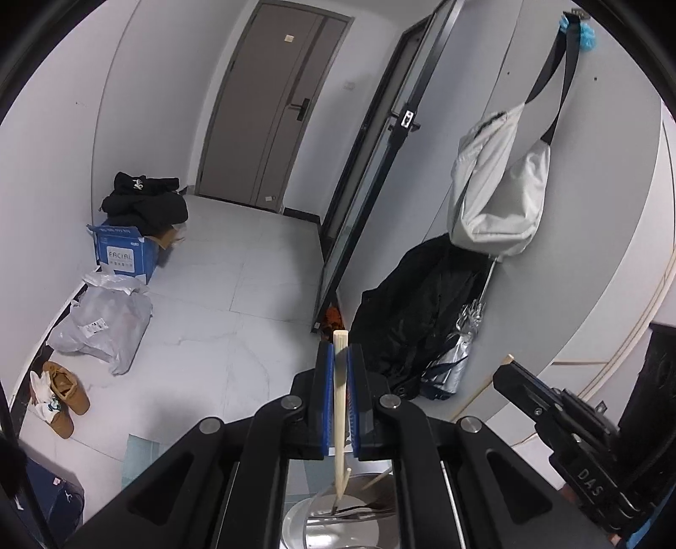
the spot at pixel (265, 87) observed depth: 163.2 cm.
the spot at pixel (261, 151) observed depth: 197.4 cm.
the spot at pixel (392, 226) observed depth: 94.2 cm.
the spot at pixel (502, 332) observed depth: 42.4 cm.
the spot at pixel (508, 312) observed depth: 41.9 cm.
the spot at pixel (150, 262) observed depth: 100.4 cm.
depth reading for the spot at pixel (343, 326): 119.9 cm.
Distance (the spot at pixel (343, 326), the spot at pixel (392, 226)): 51.0 cm.
